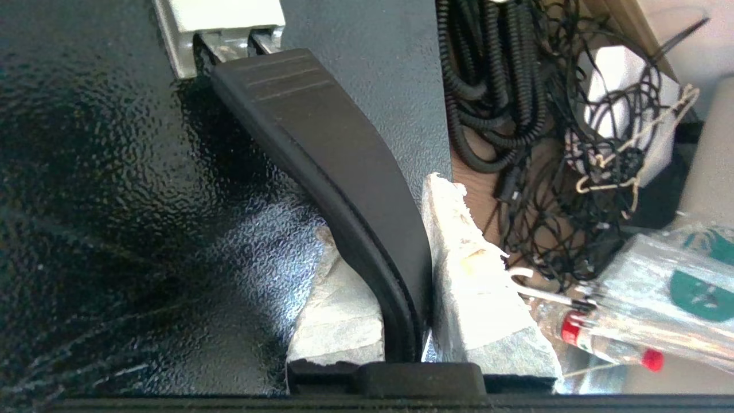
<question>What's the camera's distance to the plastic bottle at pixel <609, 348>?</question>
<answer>605 mm</answer>
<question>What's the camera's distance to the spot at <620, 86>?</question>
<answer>657 mm</answer>
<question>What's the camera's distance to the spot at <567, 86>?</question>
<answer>607 mm</answer>
